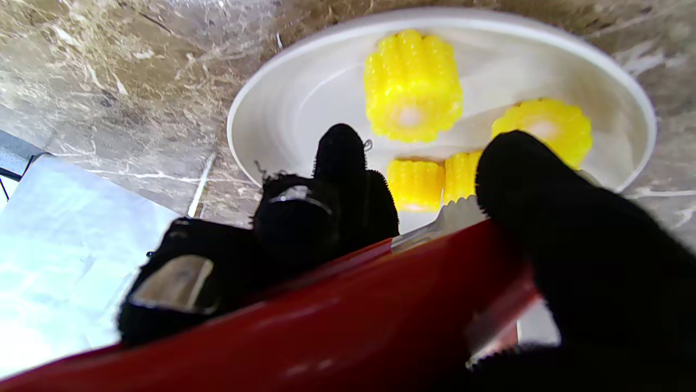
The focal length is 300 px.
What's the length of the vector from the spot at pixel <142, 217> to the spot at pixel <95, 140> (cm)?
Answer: 231.3 cm.
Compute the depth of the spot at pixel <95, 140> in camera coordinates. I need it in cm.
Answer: 32.6 cm.
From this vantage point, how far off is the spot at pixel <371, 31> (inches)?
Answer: 4.2 in.
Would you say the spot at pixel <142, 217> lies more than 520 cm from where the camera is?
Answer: No.
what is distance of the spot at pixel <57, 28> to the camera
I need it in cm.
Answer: 18.3 cm.
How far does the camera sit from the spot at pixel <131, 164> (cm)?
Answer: 36.8 cm.
